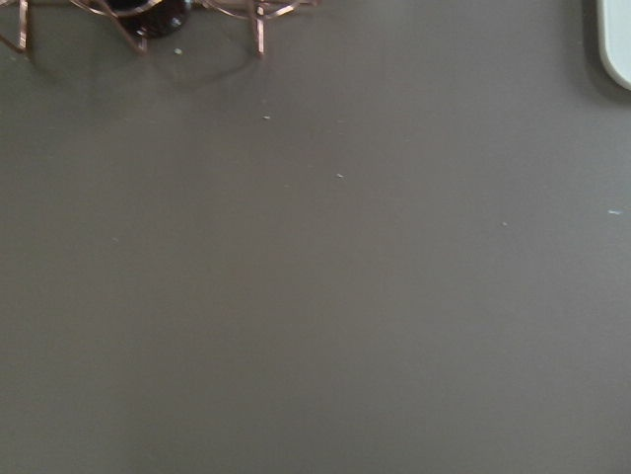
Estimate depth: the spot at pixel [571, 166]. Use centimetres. 35.9 centimetres
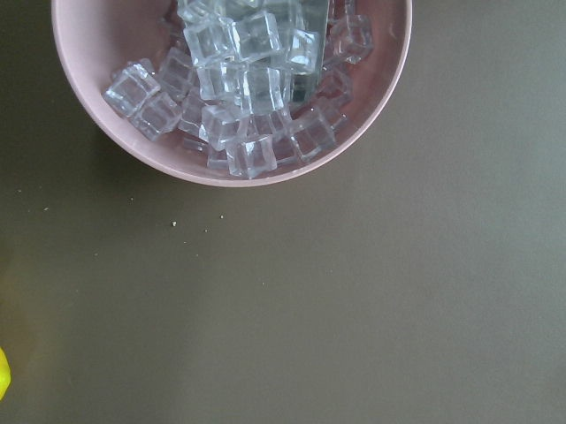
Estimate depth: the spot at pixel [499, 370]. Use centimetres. 32.4 centimetres
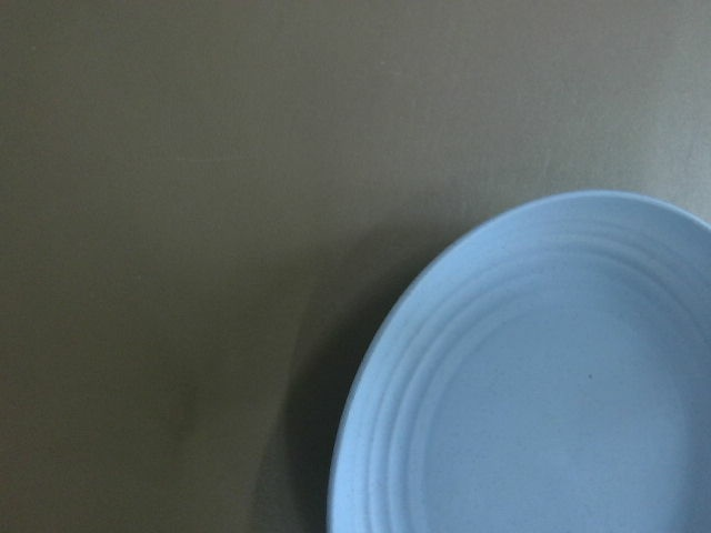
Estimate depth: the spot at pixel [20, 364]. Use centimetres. 16.5 centimetres
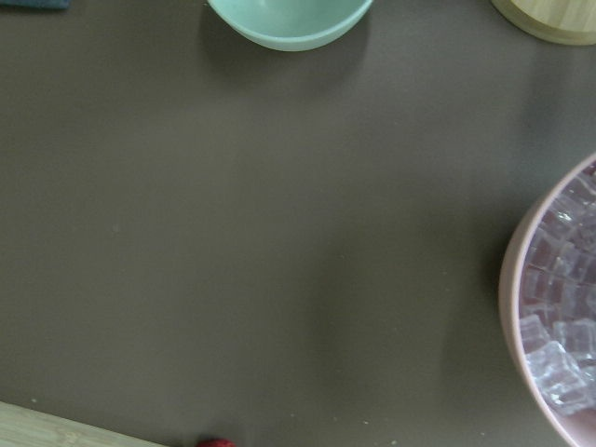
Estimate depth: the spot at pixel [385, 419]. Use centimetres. 32.2 centimetres
